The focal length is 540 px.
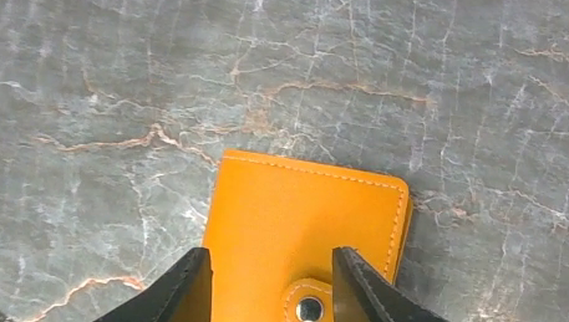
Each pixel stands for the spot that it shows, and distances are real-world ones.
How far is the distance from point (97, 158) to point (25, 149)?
0.039m

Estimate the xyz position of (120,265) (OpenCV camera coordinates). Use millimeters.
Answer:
(-72, 46, 232)

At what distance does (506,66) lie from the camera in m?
0.202

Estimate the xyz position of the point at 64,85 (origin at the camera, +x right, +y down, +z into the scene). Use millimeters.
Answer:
(-101, -34, 246)

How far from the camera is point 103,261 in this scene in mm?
234

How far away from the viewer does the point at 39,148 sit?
0.247m

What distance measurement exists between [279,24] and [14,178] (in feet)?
0.465

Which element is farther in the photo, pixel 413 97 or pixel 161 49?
pixel 161 49

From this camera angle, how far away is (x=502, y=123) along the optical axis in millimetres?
201

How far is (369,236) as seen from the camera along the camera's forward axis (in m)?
0.190

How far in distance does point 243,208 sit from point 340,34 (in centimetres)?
8.0

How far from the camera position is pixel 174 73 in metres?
0.234

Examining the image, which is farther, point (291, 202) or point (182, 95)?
point (182, 95)

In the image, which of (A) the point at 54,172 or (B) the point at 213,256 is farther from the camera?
(A) the point at 54,172

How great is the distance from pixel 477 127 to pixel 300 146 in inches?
2.66

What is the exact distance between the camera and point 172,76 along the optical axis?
234 mm

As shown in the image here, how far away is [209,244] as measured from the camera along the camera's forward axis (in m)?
0.197
